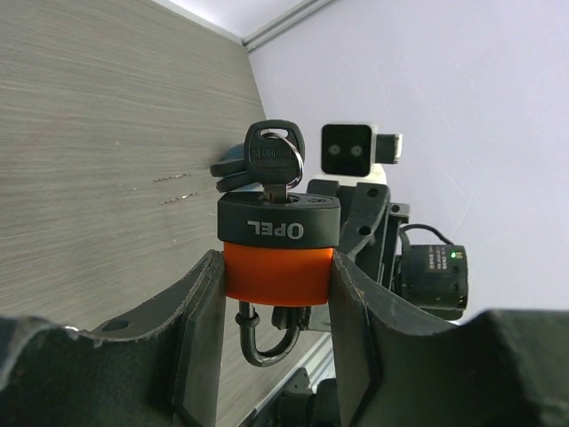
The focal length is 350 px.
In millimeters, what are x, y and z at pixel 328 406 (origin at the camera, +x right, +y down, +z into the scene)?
(65, 288, 523)

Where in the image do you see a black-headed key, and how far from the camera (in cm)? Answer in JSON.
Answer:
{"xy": [274, 153], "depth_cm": 12.1}

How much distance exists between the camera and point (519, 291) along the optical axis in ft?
2.208

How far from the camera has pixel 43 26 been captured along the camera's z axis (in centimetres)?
41.8

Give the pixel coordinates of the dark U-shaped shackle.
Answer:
(265, 343)

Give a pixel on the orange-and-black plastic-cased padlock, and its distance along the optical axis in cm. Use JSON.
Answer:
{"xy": [276, 266], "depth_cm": 12.6}

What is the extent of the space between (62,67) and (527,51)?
0.748 metres

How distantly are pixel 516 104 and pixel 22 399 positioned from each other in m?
0.791

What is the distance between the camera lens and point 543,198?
0.638 metres

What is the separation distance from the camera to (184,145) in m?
0.572

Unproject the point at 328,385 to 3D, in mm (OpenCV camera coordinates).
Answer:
(68, 269, 548)

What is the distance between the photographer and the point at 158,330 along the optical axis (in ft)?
0.212

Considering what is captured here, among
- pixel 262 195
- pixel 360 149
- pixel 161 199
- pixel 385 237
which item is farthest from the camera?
pixel 161 199

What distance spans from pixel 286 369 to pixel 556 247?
0.548 metres

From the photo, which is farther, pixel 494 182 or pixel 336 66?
pixel 336 66

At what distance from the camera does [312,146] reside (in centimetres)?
83.5

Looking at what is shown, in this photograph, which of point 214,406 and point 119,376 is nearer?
point 119,376

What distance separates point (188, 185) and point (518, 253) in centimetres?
62.6

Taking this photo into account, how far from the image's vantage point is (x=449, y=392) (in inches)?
1.86

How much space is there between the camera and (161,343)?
0.063m
